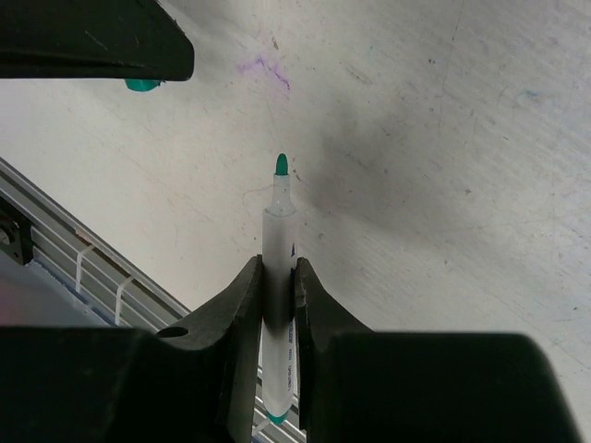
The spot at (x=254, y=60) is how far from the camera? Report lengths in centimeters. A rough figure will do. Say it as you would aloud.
fifteen centimetres
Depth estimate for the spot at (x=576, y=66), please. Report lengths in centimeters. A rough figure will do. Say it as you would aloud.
eleven centimetres
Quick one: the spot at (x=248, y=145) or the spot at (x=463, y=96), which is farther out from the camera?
the spot at (x=248, y=145)
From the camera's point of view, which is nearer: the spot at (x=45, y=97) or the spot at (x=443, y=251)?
the spot at (x=443, y=251)
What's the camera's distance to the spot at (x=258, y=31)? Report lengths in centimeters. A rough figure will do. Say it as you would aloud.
fifteen centimetres
